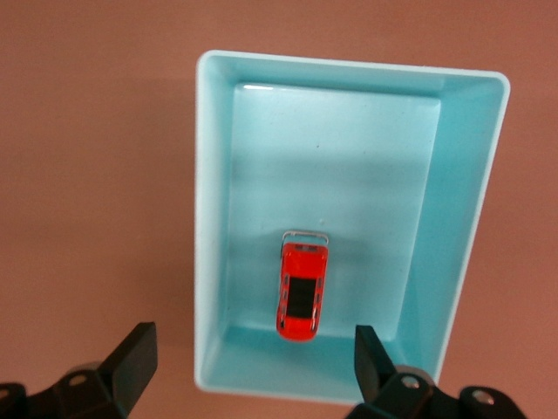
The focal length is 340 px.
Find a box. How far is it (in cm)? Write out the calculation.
Location: (207, 219)
Edge pixels: (194, 221), (473, 242)
Apparent size = sqrt((473 - 194)^2 + (242 - 221)^2) = 280 px
Physical size ≈ 24.2 cm
Depth = focal length * physical size / apparent size = 340 * 24.2 / 280 = 29.4 cm
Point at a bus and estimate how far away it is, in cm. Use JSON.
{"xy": [302, 296], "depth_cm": 35.5}
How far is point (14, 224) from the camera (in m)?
0.408
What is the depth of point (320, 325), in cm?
42.7
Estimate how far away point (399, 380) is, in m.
0.106
